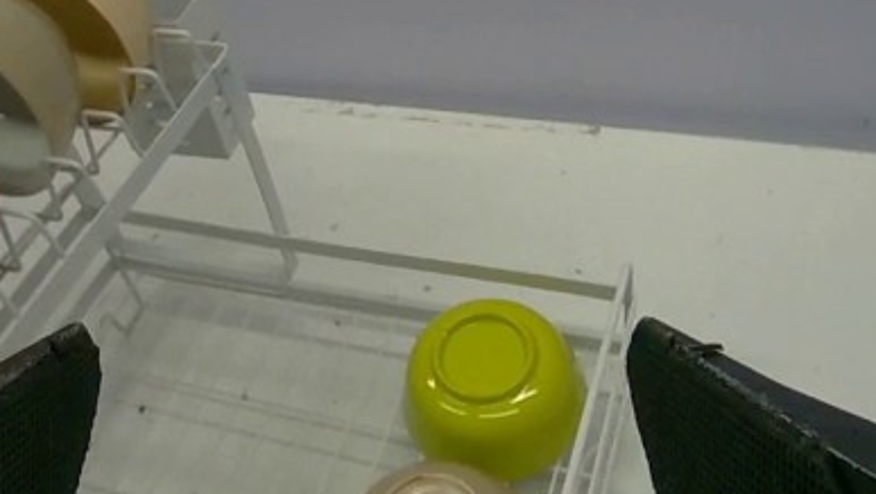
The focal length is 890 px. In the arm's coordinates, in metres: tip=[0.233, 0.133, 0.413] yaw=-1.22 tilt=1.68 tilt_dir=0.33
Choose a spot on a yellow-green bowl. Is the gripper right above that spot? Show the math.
Yellow-green bowl: at (494, 384)
Where the gripper would land: below the picture
Gap right in the picture: about 0.012 m
Gap up in the picture: about 0.203 m
Picture right, in the arm's axes = (cos(yaw), sin(yaw)) = (cos(-1.22), sin(-1.22)) = (0.344, -0.939)
Picture up, in the arm's axes = (-sin(yaw), cos(yaw)) = (0.939, 0.344)
Move = gap right * picture right + gap up * picture up = 0.012 * (0.344, -0.939) + 0.203 * (0.939, 0.344) = (0.195, 0.059) m
Goal = tip + move = (0.233, 0.133) + (0.195, 0.059) = (0.428, 0.192) m
Length of the move = sqrt(0.195^2 + 0.059^2) = 0.204 m
Lined up (within 0.02 m)? 0.204 >= 0.02, so no
